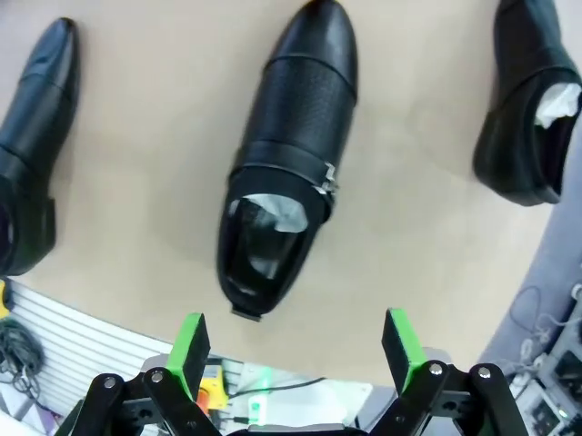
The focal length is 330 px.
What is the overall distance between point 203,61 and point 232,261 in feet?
0.602

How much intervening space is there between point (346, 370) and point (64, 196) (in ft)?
1.299

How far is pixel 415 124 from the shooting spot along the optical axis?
294 millimetres

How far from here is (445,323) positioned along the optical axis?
0.365 metres

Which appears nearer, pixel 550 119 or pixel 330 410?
pixel 550 119

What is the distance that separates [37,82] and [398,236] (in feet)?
1.305

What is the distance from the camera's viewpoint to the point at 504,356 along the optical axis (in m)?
1.484

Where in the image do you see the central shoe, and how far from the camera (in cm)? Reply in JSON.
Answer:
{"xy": [286, 155], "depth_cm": 22.0}

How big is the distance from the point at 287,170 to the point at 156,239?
0.184 metres

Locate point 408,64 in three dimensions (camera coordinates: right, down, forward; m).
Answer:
(0.113, -0.152, 0.275)

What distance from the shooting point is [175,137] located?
295 mm

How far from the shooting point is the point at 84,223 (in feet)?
1.052

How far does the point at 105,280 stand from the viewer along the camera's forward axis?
1.123 feet

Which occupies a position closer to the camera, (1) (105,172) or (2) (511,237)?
(1) (105,172)

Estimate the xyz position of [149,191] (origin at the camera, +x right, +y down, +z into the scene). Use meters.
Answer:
(-0.141, -0.034, 0.311)

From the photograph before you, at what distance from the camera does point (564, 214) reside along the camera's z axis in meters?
1.255

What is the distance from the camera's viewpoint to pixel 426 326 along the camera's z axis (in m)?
0.365

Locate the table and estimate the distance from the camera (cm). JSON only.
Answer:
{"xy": [165, 109], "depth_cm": 28.6}

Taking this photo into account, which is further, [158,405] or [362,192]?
[362,192]
